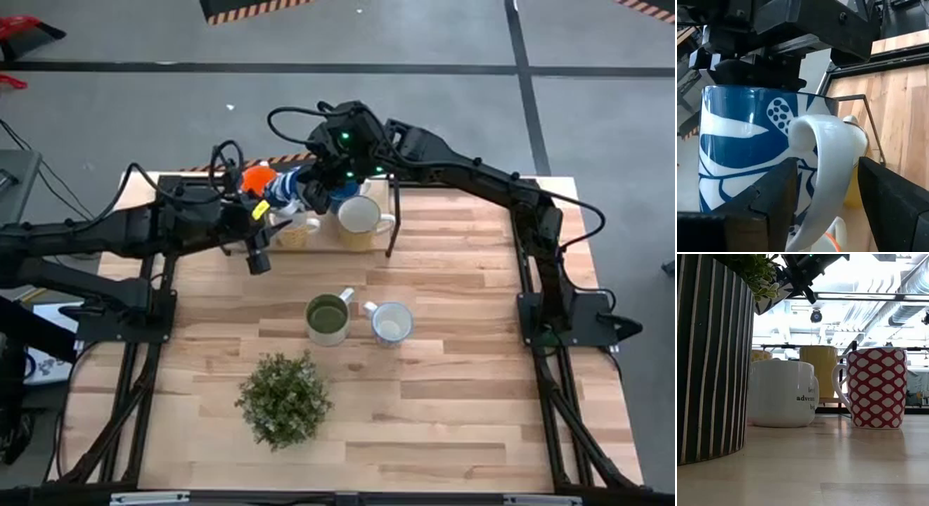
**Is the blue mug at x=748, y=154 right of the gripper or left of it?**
left

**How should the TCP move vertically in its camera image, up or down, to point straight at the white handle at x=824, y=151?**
Up, in the camera frame.

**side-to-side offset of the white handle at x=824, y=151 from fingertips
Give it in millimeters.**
From here, 4 millimeters left.

